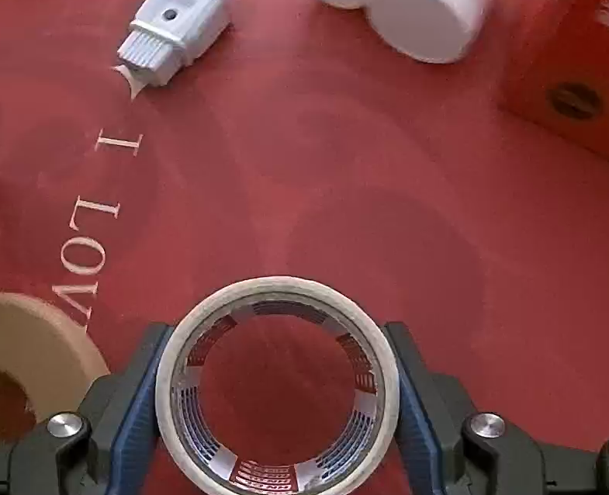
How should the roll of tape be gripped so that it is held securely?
By opposite sides of its outer rim.

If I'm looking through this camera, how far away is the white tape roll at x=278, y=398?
14.1 cm

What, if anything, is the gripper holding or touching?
The gripper is holding a roll of tape.

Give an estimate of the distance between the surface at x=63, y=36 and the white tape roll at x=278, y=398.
17.2 cm

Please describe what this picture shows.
The picture shows a gripper with a roll of tape between its jaws above a red surface with pale lettering, with a tan ring-shaped roll, white objects and a red object around it.

